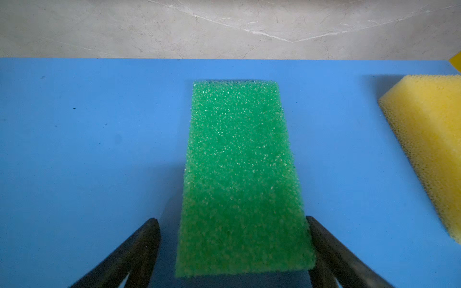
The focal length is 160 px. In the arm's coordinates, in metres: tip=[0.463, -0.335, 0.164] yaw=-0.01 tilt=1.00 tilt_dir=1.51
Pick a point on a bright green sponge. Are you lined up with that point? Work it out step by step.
Bright green sponge: at (239, 174)
Going straight down, the gripper lands at: (230, 229)
Gap right in the picture ≈ 0.004 m
Gap up in the picture ≈ 0.026 m
Picture right, in the arm's axes = (cos(yaw), sin(yaw)) = (cos(-0.01), sin(-0.01)) = (1.000, -0.010)
Picture up, in the arm's axes = (-sin(yaw), cos(yaw)) = (0.010, 1.000)
Move = gap right × picture right + gap up × picture up = 0.004 × (1.000, -0.010) + 0.026 × (0.010, 1.000) = (0.004, 0.026) m
New position = tip + move = (0.463, -0.335) + (0.004, 0.026) = (0.467, -0.309) m
Length of the move = √(0.004² + 0.026²) = 0.026 m
Lined up (within 0.02 m)? 0.026 ≥ 0.02, so no
